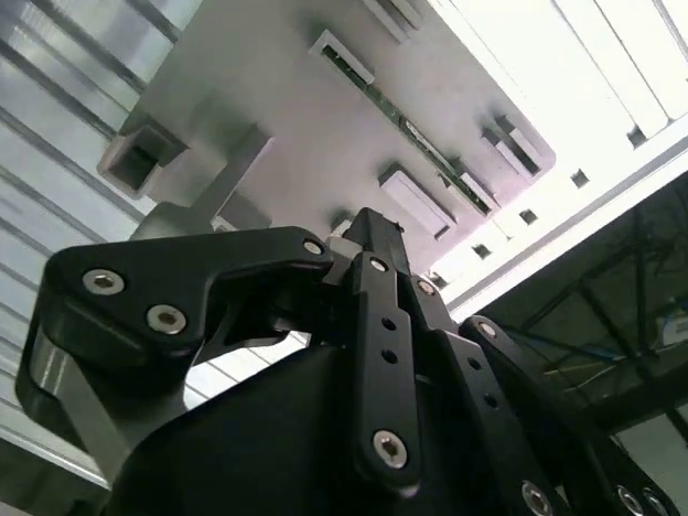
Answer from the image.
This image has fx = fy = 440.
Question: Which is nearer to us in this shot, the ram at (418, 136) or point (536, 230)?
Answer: The ram at (418, 136).

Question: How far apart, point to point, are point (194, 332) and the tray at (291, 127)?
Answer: 21.8 centimeters.

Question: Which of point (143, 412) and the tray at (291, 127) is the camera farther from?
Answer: The tray at (291, 127).

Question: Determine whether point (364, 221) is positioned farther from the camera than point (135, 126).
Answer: No.

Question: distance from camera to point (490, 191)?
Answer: 28.6 centimeters.

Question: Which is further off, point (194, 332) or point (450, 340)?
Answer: Point (450, 340).

